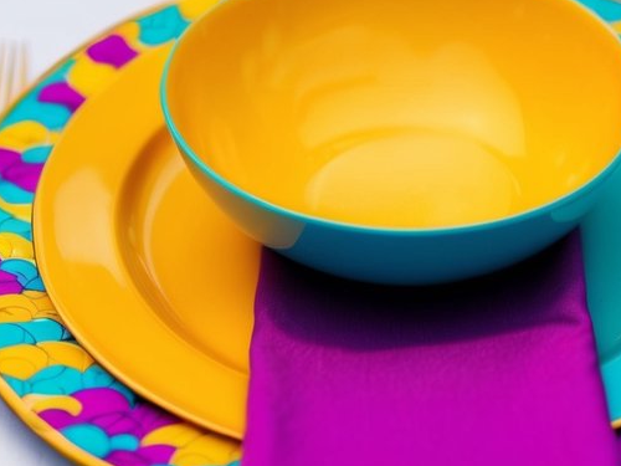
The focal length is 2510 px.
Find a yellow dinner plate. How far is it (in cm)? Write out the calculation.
Location: (148, 255)
Edge pixels: (91, 97), (211, 430)
Size in the image = sqrt((211 - 91)**2 + (430 - 97)**2) = 354 px
Physical size ~ 12.4 cm
Depth = focal length * physical size / size in the image = 2510 * 12.4 / 354 = 87.9 cm
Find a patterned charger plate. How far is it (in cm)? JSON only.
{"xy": [211, 461], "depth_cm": 80.9}
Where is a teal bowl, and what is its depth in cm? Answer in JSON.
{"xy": [401, 116], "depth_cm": 93.8}
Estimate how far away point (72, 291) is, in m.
0.857
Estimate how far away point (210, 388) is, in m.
0.829
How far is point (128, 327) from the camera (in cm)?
84.7
